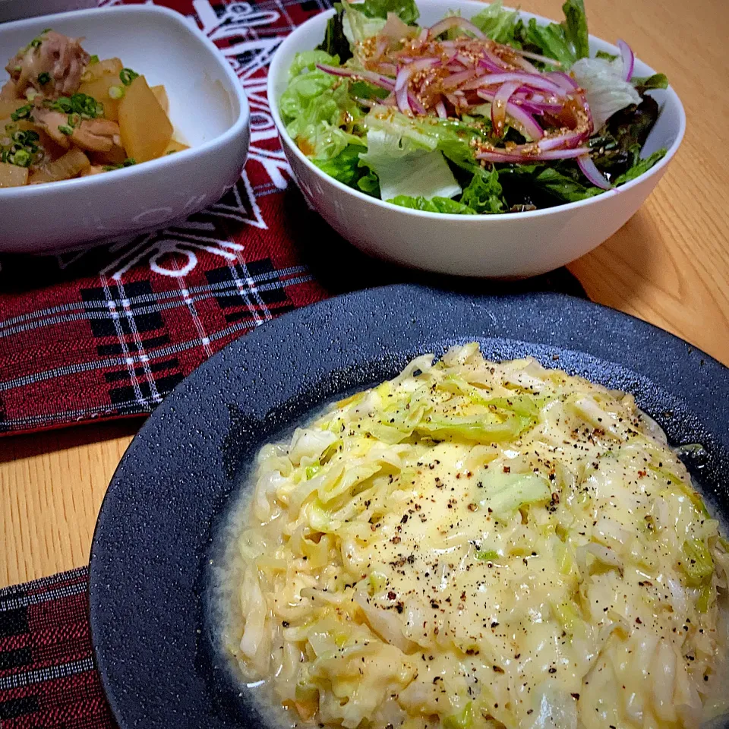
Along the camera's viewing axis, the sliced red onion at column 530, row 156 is 42.7 cm out.
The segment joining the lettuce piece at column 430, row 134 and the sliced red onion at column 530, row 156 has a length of 4.0 cm.
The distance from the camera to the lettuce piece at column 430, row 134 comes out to 42.5 cm.
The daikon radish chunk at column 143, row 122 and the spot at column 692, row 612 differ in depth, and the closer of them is the spot at column 692, row 612.
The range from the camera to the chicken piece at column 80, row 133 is 47.1 cm.
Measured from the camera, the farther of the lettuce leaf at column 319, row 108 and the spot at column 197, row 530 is the lettuce leaf at column 319, row 108.
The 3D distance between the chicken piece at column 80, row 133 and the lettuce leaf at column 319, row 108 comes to 10.7 cm.
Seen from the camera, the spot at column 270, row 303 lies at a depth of 45.7 cm.
